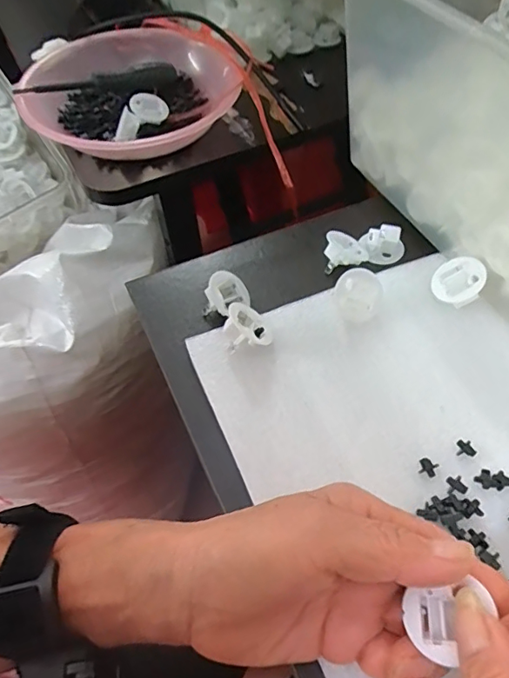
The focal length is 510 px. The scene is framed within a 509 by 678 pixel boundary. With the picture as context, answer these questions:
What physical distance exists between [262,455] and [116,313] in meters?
0.288

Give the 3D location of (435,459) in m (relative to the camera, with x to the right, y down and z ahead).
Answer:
(0.097, 0.065, 0.267)

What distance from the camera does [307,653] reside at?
0.208 m

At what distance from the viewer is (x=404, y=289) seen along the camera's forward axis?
1.110 ft

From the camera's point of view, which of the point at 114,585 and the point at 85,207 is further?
the point at 85,207

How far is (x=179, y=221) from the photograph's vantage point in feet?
1.690

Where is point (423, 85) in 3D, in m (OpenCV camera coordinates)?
(0.121, -0.181, 0.371)

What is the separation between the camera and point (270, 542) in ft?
0.607

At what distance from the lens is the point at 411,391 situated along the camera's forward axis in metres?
0.293

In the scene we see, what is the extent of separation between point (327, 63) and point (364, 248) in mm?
246

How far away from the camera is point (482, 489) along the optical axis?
0.256 metres

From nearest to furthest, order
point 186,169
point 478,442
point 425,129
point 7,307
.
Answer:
1. point 478,442
2. point 425,129
3. point 186,169
4. point 7,307

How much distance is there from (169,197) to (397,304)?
0.252m

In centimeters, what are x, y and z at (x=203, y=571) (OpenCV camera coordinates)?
(-2.0, 9.0, 19.0)

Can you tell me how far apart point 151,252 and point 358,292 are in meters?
0.265

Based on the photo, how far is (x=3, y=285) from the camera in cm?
50.8

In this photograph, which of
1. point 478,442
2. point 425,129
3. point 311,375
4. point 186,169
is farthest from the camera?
point 186,169

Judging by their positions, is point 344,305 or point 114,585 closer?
point 114,585

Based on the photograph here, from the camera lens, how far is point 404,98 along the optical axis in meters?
0.378

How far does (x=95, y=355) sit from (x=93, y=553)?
1.050 feet

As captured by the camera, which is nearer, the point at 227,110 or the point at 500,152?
the point at 500,152

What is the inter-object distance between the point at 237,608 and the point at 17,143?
20.89 inches

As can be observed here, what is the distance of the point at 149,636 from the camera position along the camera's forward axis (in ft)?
0.668
